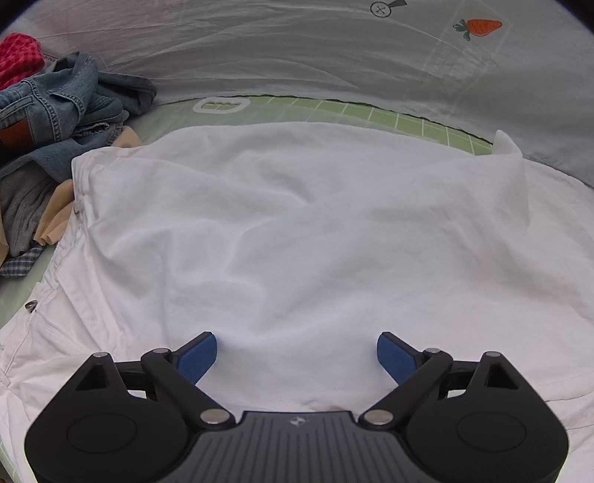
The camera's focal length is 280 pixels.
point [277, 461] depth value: 50 mm
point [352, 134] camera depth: 303 mm
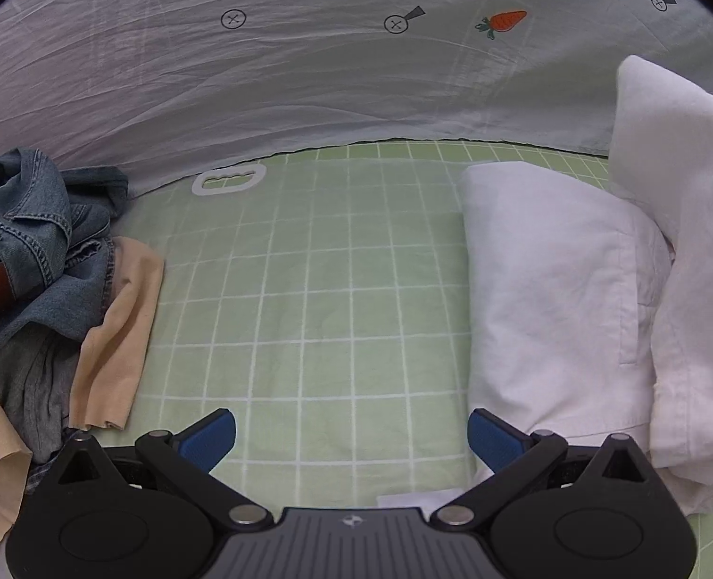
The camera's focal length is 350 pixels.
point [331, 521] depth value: 55 mm
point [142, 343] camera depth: 266 mm
